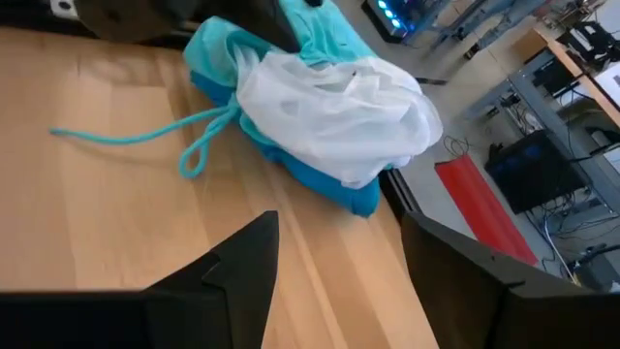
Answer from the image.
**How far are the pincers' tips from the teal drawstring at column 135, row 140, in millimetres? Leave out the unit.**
241

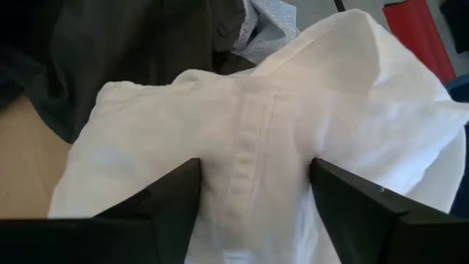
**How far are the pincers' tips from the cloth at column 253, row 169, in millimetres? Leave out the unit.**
10

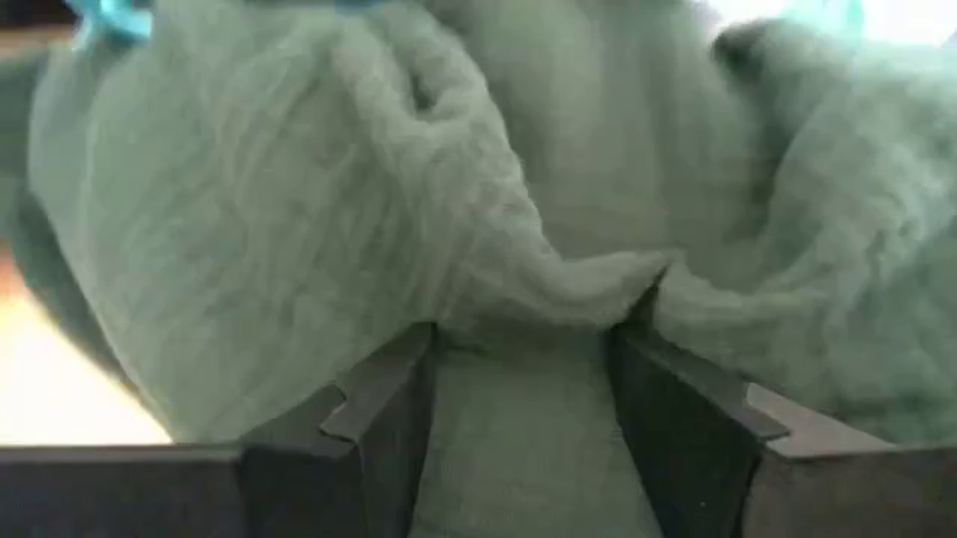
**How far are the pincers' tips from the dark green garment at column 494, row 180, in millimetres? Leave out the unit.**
41

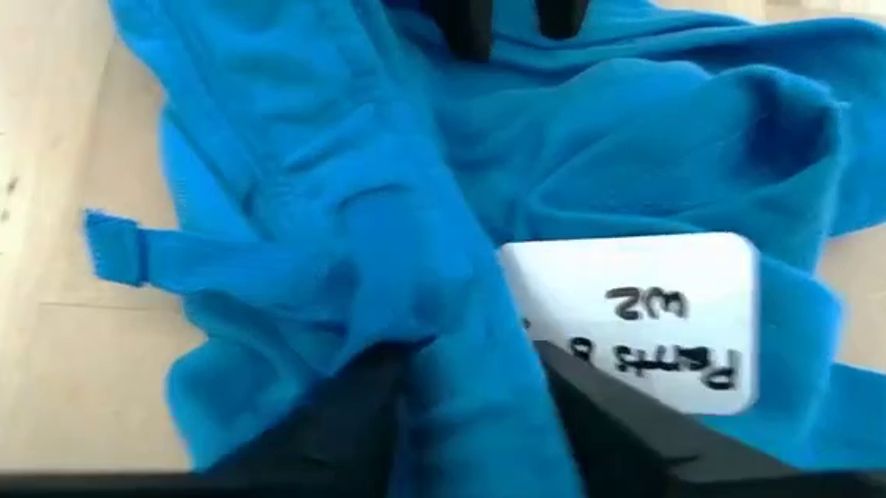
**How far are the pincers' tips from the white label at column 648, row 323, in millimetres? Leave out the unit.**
38

